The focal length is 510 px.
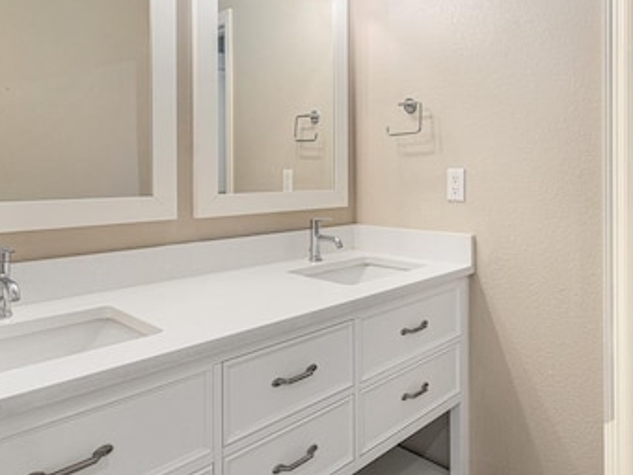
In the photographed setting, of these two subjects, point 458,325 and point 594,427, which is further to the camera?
point 458,325

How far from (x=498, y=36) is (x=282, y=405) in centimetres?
129

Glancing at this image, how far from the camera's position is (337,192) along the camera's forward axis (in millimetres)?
2053

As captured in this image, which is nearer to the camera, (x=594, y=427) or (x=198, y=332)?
(x=198, y=332)

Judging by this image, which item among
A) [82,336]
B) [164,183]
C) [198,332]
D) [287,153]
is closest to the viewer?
[198,332]

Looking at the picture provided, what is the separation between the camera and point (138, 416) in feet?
3.31

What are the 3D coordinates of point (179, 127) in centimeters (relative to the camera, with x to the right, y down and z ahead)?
(-42, -35, 160)

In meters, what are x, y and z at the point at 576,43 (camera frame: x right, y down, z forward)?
(0.78, -0.58, 1.38)

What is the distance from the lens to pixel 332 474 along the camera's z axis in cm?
136

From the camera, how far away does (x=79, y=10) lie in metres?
1.39

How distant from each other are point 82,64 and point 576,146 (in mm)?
1425

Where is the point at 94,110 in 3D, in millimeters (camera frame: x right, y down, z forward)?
(-605, -358, 1447)

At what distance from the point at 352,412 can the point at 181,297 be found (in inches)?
21.3

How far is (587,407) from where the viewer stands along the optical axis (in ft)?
4.89

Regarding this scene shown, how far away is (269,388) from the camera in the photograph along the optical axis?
120cm

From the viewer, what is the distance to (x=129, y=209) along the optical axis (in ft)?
4.97

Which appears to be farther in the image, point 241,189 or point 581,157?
point 241,189

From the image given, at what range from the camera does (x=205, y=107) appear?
1.63 m

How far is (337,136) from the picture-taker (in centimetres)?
203

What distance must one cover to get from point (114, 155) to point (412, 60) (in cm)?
108

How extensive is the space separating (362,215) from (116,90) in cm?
105

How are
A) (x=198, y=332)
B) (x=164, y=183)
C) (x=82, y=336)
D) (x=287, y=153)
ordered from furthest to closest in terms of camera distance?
(x=287, y=153)
(x=164, y=183)
(x=82, y=336)
(x=198, y=332)

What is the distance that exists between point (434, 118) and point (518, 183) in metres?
0.41
